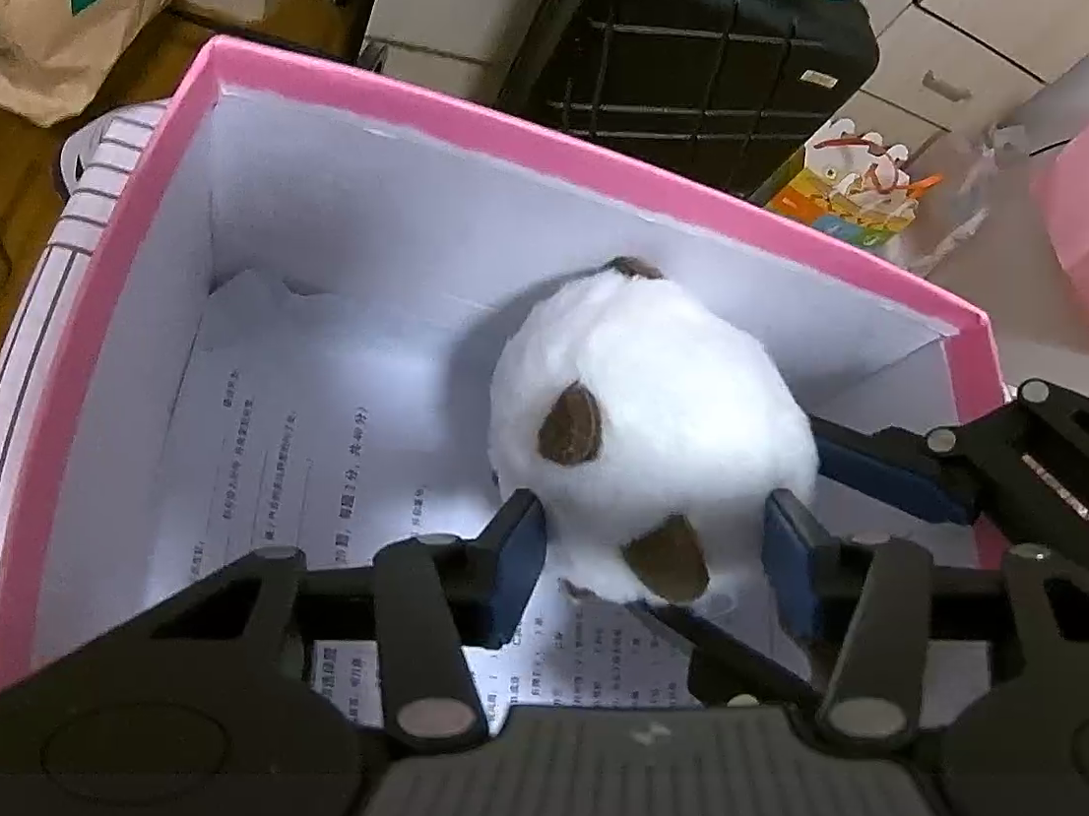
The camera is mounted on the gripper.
<question>Give me the width of the white plush toy seen at (652, 425), please.</question>
<answer>Approx. 5.7cm</answer>
<question>Depth of the black suitcase from the viewer?</question>
<answer>Approx. 71.3cm</answer>
<question>What's the 3D distance the white plush toy seen at (652, 425) to the box seen at (428, 208)?</question>
<answer>Approx. 6.9cm</answer>
